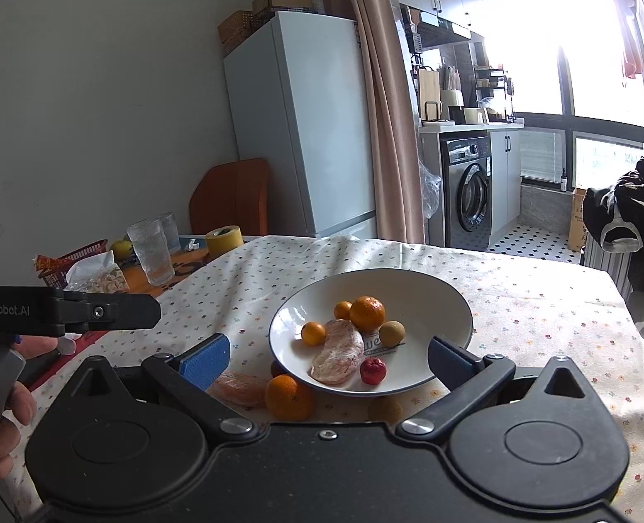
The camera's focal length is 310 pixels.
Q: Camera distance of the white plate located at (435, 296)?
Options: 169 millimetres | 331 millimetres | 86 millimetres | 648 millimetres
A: 331 millimetres
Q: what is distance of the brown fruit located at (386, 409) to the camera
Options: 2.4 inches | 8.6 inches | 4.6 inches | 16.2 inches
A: 8.6 inches
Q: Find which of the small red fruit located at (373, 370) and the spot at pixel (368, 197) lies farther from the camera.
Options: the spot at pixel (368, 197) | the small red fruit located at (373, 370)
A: the spot at pixel (368, 197)
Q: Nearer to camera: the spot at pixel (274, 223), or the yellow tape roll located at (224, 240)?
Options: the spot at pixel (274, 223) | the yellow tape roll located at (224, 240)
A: the yellow tape roll located at (224, 240)
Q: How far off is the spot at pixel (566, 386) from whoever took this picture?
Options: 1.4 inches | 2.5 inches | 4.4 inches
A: 2.5 inches
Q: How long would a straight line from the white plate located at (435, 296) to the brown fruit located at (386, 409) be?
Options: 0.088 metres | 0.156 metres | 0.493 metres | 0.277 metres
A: 0.156 metres
